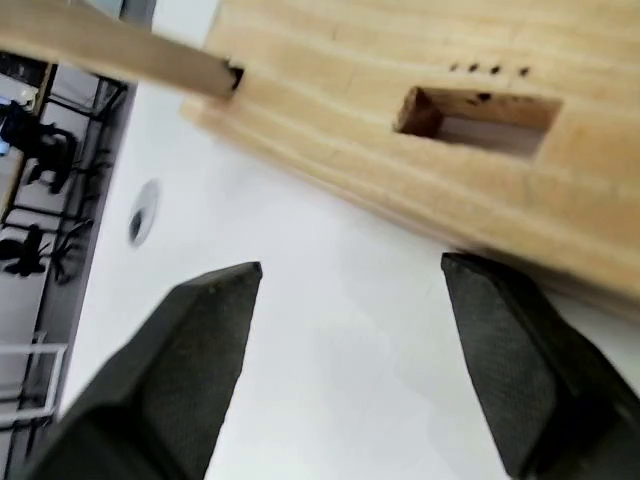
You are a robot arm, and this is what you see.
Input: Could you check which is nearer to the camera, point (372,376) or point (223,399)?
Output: point (223,399)
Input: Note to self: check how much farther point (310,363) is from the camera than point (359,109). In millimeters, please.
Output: 32
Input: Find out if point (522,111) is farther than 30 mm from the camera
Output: Yep
